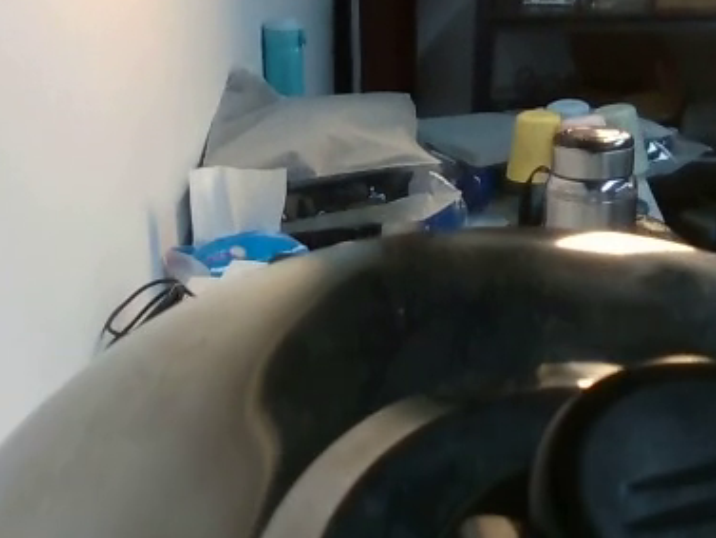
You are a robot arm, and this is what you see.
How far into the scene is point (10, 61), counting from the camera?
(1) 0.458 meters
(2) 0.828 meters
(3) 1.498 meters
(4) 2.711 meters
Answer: (2)
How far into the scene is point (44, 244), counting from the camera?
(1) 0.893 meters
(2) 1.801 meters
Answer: (1)
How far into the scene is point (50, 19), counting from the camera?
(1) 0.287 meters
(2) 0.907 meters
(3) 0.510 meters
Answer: (2)
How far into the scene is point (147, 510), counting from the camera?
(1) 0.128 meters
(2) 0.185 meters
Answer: (2)
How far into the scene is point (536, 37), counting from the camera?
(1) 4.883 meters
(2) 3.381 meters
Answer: (2)
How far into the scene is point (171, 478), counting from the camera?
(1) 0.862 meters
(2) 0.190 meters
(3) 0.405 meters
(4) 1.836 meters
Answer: (2)
